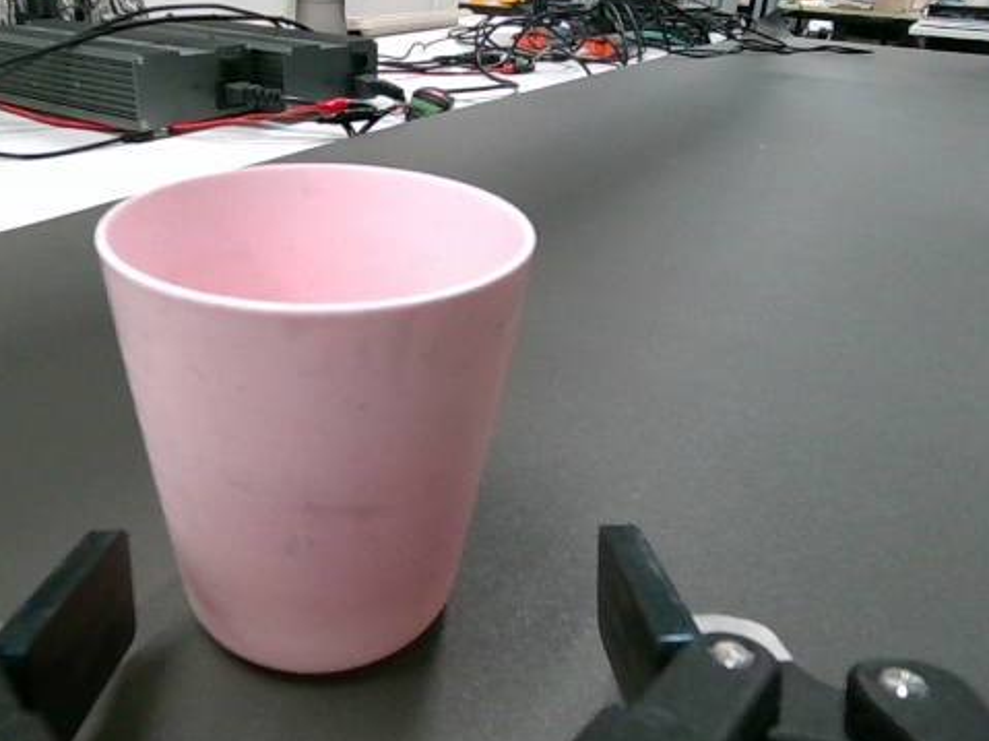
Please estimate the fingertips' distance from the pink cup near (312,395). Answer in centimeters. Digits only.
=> 6.7
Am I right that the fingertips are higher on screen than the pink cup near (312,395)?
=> no
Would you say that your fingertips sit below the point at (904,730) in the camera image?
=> no
